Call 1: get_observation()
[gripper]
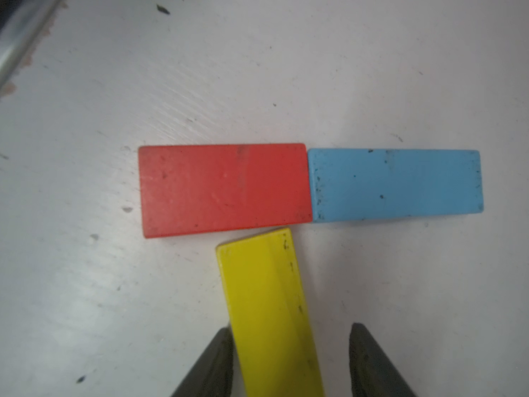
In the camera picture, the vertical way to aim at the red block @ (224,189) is up.
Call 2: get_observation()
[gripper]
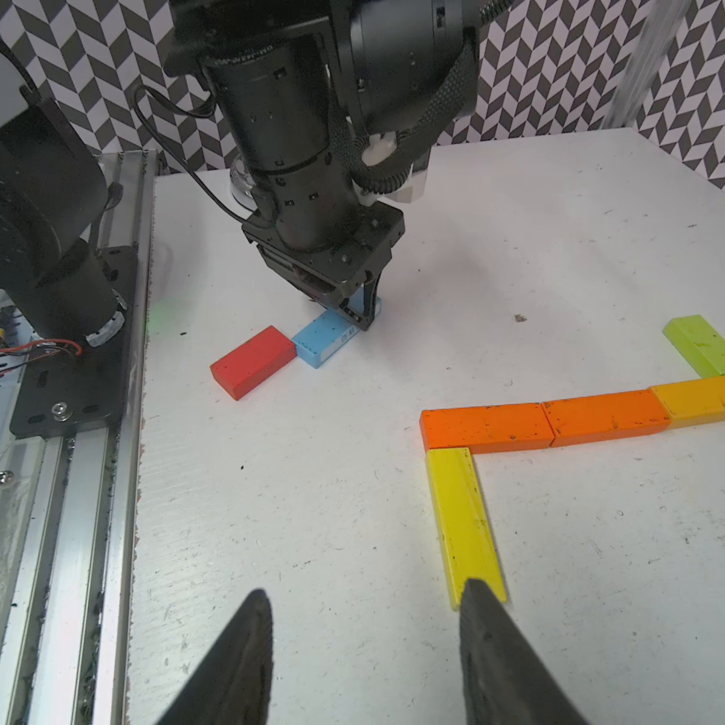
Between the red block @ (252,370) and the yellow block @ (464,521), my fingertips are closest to the yellow block.
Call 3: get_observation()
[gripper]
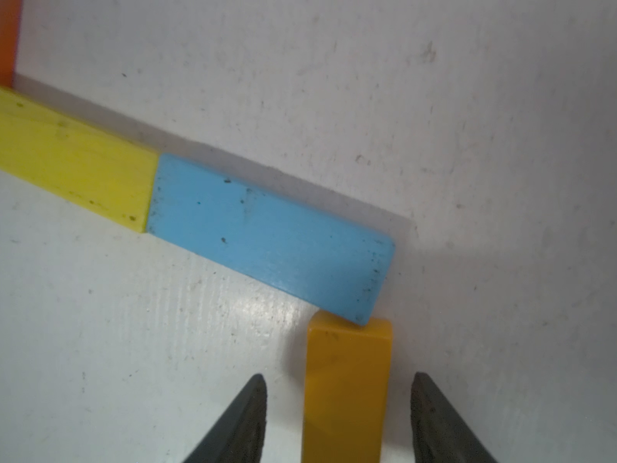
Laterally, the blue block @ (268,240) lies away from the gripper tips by 2.2 cm left.
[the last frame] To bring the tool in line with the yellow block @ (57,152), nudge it left.
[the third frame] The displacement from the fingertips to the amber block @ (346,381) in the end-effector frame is 0.3 cm right, 1.3 cm up and 0.6 cm back.
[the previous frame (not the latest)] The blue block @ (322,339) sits 25.2 cm from the gripper's fingertips.
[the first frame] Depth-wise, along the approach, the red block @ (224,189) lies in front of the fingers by 1.7 cm.
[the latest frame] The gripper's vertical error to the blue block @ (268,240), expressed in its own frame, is 4.9 cm up.
